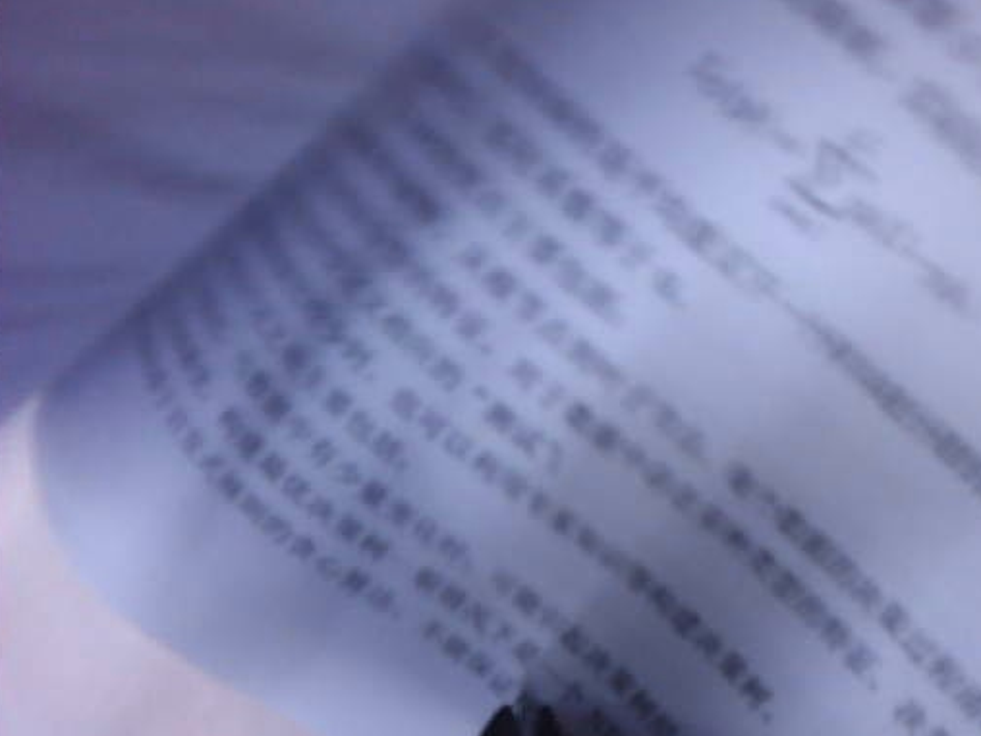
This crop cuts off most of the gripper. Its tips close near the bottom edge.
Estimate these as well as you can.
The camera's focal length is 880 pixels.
The approach-axis offset between the TCP and the flat printed page seen at (759, 400) is 1.9 cm.
Aligning the fingers with the flat printed page seen at (759, 400), as seen in the wrist camera, takes a vertical move of 2.9 cm up.
To be in line with the flat printed page seen at (759, 400), the fingertips should slide 2.4 cm to the right.
